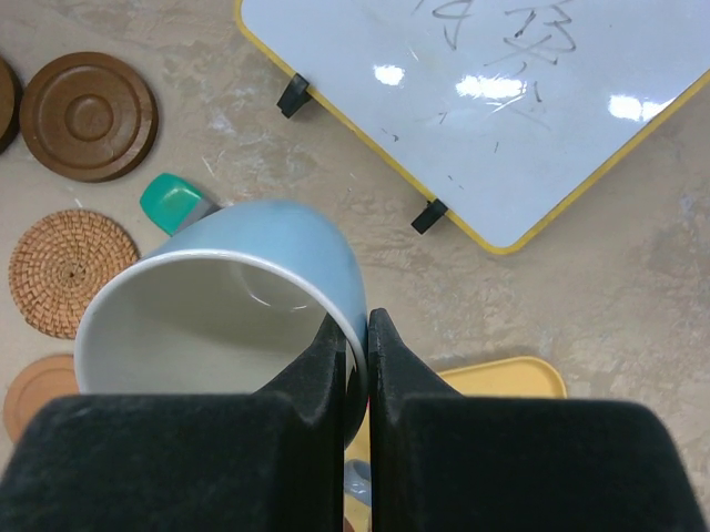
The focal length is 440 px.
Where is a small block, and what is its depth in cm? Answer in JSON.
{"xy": [169, 200], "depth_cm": 34.9}
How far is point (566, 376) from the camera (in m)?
0.374
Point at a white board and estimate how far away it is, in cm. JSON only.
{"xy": [533, 100], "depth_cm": 30.1}
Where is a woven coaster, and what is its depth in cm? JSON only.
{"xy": [71, 273], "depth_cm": 36.1}
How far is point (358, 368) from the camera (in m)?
0.118
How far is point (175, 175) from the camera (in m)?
0.352
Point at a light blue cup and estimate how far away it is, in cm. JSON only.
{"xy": [277, 251], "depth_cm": 11.5}
